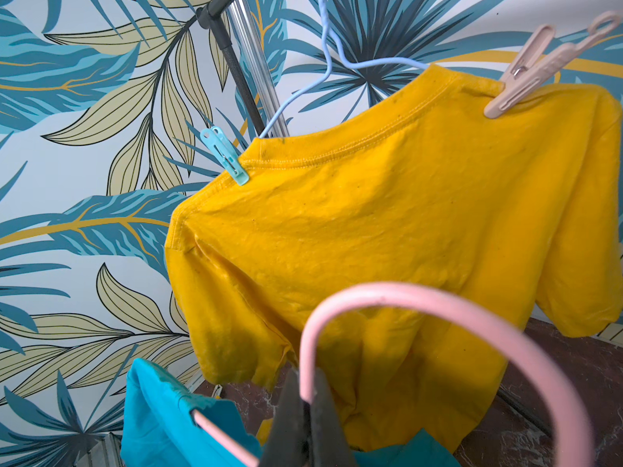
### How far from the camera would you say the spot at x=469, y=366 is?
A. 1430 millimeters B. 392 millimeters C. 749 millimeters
B.

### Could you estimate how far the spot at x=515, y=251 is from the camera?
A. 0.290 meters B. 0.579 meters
A.

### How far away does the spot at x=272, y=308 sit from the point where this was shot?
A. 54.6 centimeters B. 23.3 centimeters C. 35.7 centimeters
C.

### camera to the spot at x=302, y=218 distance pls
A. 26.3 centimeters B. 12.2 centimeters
A.

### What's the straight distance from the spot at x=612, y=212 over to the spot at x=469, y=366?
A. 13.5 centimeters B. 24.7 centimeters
B.

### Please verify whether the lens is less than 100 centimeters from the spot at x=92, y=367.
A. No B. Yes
B.

